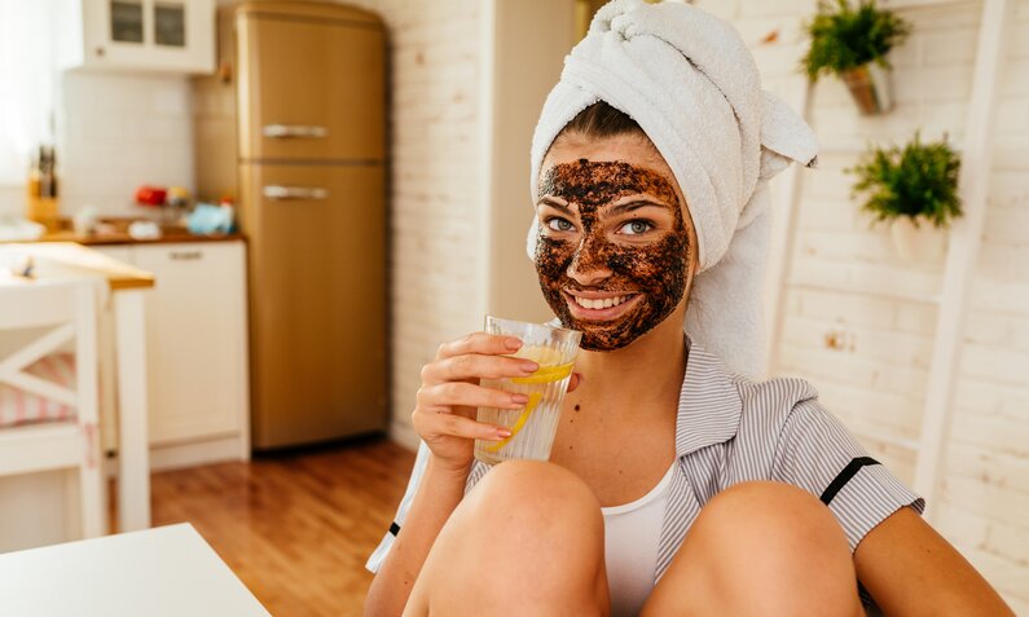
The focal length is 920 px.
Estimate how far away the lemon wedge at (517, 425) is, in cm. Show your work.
Opposite edges: (541, 395), (489, 452)
Actual size ≈ 8.4 cm
Apparent size = √((541 - 489)² + (452 - 395)²) = 77 px
Distance from the camera = focal length × actual size / apparent size = 920 × 8.4 / 77 = 100.4 cm
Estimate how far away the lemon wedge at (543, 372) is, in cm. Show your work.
Opposite edges: (512, 379), (571, 373)
Actual size ≈ 6.3 cm
Apparent size = √((571 - 512)² + (379 - 373)²) = 59 px
Distance from the camera = focal length × actual size / apparent size = 920 × 6.3 / 59 = 98.2 cm
